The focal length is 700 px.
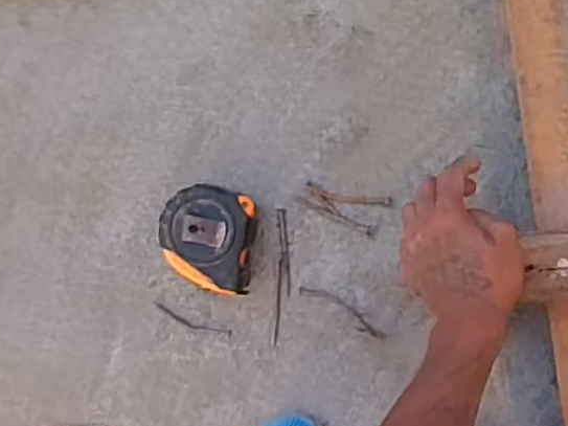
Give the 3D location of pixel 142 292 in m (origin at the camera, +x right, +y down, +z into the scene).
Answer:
(-0.126, 0.071, 0.646)

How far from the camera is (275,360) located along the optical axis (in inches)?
24.73

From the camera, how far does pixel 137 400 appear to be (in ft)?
2.14

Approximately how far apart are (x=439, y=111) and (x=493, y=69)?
0.06 metres

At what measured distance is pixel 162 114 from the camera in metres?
0.64

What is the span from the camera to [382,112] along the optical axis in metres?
0.60

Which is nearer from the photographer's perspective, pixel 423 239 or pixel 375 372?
pixel 423 239

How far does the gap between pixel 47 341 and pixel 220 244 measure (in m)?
0.21

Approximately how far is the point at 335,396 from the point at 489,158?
247 millimetres

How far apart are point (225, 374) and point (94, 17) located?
1.131ft

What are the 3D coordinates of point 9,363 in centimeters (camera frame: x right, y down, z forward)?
(-25.3, 13.9, 67.6)

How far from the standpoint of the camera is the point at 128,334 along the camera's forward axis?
2.136 feet

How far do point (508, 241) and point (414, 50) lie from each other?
201 millimetres

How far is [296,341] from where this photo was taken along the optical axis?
2.043 ft

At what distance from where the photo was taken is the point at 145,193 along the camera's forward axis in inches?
25.40

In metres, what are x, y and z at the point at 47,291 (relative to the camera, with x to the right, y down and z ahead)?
(-0.217, 0.072, 0.666)

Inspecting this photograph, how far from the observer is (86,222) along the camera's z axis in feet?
2.14

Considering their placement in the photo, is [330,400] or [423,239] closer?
[423,239]

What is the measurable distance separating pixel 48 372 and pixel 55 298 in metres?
0.07

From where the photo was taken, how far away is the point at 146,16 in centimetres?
63.5

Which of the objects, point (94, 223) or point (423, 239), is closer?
point (423, 239)
